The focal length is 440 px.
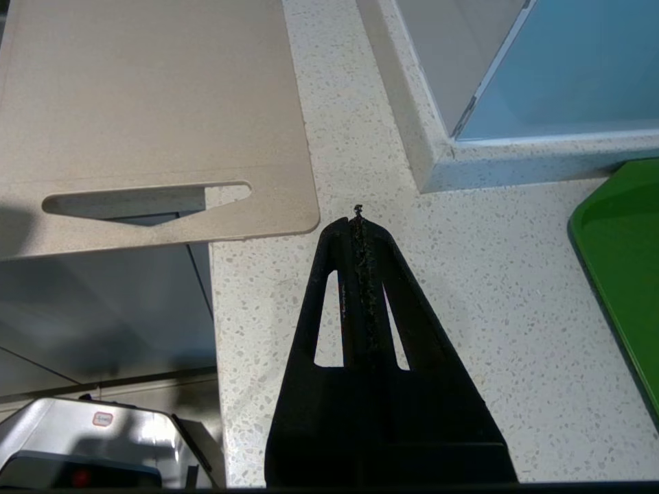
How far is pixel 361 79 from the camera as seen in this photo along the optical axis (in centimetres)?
41.8

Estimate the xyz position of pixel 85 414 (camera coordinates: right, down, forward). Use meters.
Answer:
(-0.499, 0.343, 0.881)

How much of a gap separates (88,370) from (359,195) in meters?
0.84

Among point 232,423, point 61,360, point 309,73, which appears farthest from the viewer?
point 61,360

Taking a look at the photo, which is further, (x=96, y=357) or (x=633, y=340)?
(x=96, y=357)

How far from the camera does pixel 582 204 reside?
1.240 feet

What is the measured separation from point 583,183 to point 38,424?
1.02m

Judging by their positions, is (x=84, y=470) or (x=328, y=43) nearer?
(x=328, y=43)

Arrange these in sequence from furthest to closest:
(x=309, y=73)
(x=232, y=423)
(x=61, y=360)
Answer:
(x=61, y=360) > (x=309, y=73) > (x=232, y=423)

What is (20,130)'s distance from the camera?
32.8 cm

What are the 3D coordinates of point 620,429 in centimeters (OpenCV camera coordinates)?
(20.0, 12.6, 31.1)

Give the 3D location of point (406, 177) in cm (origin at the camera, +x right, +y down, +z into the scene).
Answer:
(6.5, -5.9, 37.9)

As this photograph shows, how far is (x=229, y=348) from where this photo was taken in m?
0.30

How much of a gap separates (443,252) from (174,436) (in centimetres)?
77.0

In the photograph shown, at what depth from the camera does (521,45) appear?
288mm

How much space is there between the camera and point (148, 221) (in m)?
0.35

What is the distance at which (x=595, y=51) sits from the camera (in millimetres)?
303

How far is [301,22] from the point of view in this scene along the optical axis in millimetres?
442

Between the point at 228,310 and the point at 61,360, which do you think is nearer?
the point at 228,310

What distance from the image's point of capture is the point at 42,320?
60.2 cm

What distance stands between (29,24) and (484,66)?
0.37 metres

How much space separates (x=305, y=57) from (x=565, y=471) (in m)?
0.39

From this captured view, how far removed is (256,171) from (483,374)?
22.6cm
